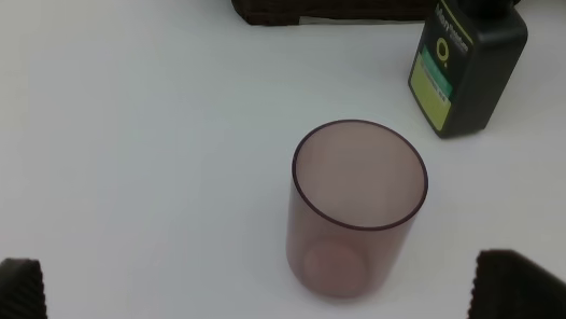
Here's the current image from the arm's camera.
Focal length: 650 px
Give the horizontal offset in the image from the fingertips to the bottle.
13.8 cm right
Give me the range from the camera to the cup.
Approx. 37.9 cm
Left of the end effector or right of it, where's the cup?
Right
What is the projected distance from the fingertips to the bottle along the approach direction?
Approx. 27.6 cm
